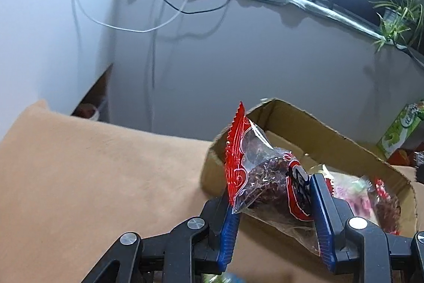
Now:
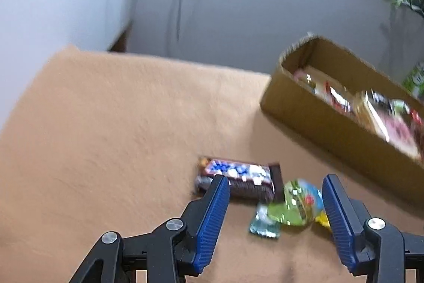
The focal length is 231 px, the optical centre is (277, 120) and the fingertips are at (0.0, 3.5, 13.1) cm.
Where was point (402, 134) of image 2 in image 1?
[361, 209]
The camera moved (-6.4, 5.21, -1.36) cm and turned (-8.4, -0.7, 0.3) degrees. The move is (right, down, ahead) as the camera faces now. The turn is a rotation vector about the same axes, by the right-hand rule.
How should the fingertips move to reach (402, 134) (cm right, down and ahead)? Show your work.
In image 1: (361, 209)
Lens distortion: too large to triangulate
Estimated depth ≈ 28.4 cm
Right of the camera ≈ 17.2 cm
Down from the camera ≈ 2.0 cm
From the fingertips = (right, down, depth) - fingertips = (17.2, 2.0, 28.4) - (0.0, 3.5, 13.1) = (17.2, -1.5, 15.3) cm
Between the fingers? no
